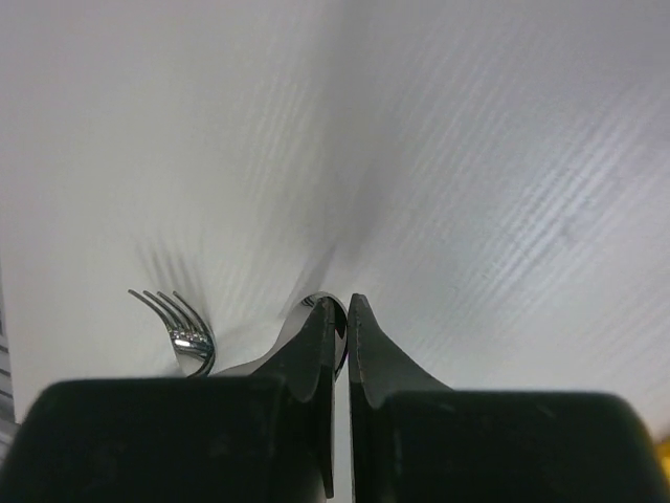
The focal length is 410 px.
So how far away from us is the spot at column 120, row 119 in this picture? Roughly is fine. Say it as you would aloud. one hundred fifty-one millimetres
I want to know how far the spot at column 350, row 105 is from the camera. Roughly is fine. Say it as you would aloud. one hundred thirty millimetres
Which is the more faraway one, the spot at column 310, row 91 or the spot at column 489, row 334? the spot at column 489, row 334
Depth estimate for the spot at column 611, row 92, please. Roughly is fine. Say it as you would aloud. one hundred thirteen millimetres
please estimate depth for the spot at column 583, row 170
Roughly is fine. Say it as you would aloud. one hundred twenty-five millimetres
From where this photo was taken, how far away is the spot at column 329, row 90? Roughly is fine. Say it as you would aloud. one hundred twenty-nine millimetres
